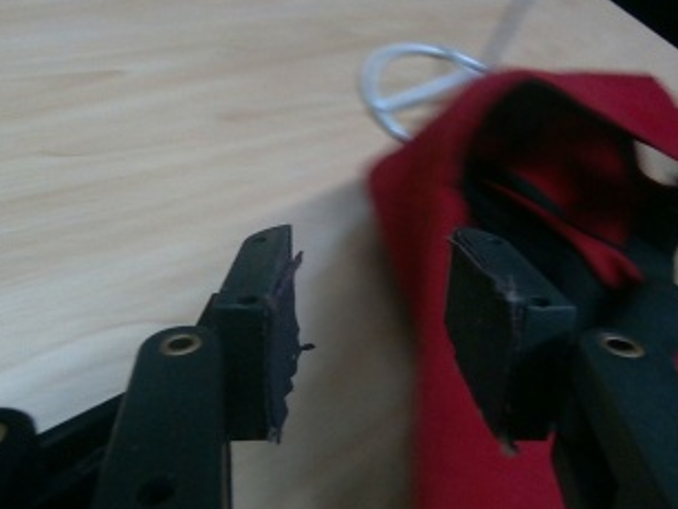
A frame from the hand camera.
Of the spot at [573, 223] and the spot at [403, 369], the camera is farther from the spot at [573, 223].
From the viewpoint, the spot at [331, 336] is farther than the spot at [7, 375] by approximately 4.5 cm.
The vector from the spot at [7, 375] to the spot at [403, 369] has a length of 15.3 cm.
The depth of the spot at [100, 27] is 28.5 cm.
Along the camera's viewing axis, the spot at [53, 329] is 17.9 cm out.
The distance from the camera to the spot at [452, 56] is 38.2 cm.
